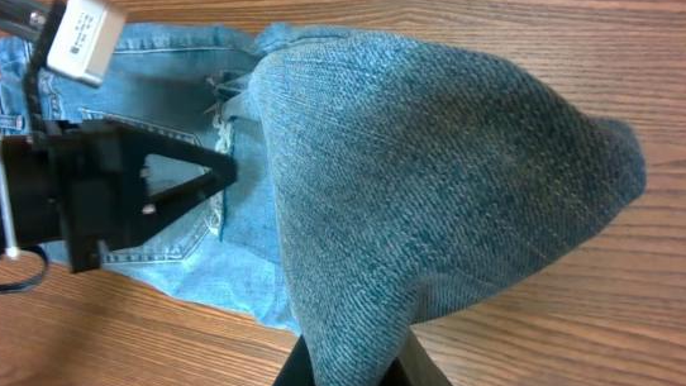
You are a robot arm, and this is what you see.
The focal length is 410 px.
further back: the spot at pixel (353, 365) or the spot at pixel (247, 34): spot at pixel (247, 34)
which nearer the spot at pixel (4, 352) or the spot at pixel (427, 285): spot at pixel (427, 285)
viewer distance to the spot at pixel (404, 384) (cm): 6
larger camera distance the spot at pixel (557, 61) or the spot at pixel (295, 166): spot at pixel (557, 61)
